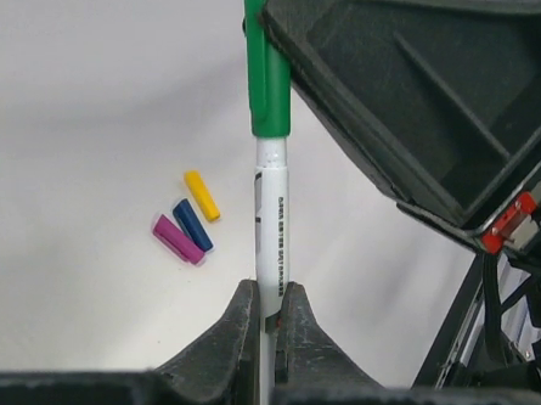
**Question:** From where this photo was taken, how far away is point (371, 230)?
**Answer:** I'd estimate 47.9 cm.

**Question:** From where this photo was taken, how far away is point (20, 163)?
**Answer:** I'd estimate 31.0 cm.

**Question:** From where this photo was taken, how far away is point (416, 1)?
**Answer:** I'd estimate 12.3 cm.

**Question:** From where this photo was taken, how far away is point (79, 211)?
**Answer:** I'd estimate 31.6 cm.

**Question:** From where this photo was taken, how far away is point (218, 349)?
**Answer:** I'd estimate 9.0 cm.

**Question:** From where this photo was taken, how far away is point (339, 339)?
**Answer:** I'd estimate 38.2 cm.

